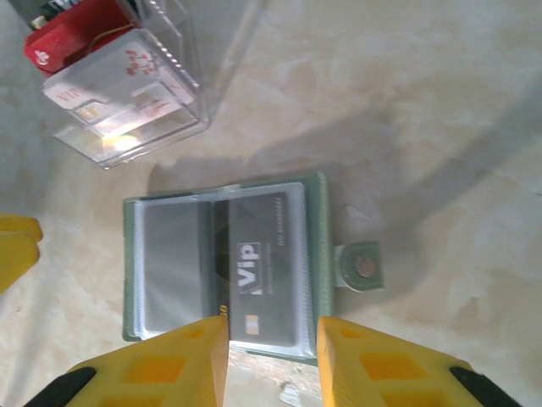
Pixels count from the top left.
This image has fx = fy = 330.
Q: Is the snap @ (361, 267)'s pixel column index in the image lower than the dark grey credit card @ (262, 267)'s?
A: no
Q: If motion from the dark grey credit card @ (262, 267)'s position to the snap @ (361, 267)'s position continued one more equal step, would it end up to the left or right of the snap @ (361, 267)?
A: right
